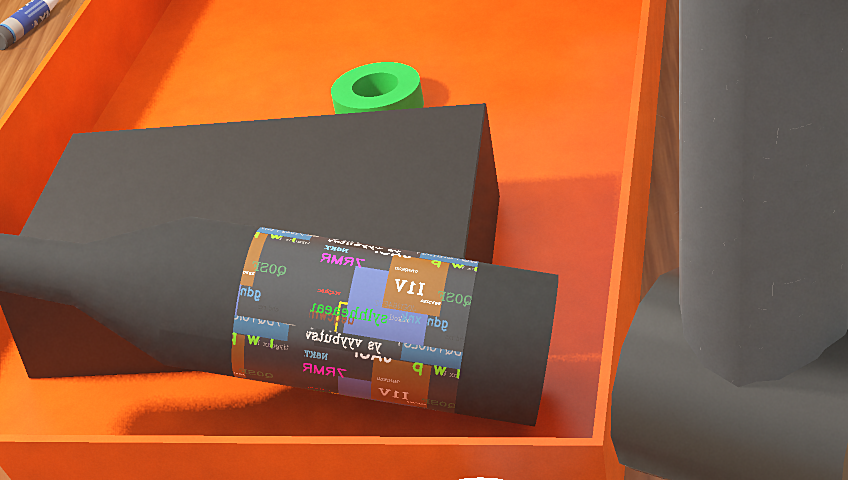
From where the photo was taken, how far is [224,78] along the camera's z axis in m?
1.135

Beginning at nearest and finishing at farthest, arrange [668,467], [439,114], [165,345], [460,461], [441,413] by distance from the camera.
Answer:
1. [668,467]
2. [460,461]
3. [165,345]
4. [441,413]
5. [439,114]

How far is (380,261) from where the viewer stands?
75.6cm

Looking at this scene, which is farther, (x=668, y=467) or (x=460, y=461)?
(x=460, y=461)

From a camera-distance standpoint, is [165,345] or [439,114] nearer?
[165,345]

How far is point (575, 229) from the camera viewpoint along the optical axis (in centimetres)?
91.9

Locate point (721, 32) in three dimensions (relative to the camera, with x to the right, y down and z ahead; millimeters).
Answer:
(82, -57, 429)

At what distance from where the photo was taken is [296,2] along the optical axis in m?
1.218

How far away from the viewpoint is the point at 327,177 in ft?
2.878

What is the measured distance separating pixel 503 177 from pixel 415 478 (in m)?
0.319

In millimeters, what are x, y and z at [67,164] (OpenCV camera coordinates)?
(-213, -45, 932)

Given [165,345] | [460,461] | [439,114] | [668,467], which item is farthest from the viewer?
[439,114]

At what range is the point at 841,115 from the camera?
1.438ft

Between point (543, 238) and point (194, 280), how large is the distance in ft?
0.814

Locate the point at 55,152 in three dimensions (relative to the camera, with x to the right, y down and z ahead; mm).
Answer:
(-247, -59, 1046)

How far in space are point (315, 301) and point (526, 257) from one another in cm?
19.6

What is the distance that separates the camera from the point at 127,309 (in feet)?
2.483

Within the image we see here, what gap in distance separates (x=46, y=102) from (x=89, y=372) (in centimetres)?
24.0

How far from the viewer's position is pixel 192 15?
1.227 meters

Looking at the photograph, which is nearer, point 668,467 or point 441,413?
point 668,467

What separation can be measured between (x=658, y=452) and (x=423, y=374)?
9.98 inches

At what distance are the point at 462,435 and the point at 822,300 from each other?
0.348 m

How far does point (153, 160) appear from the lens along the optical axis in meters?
0.921
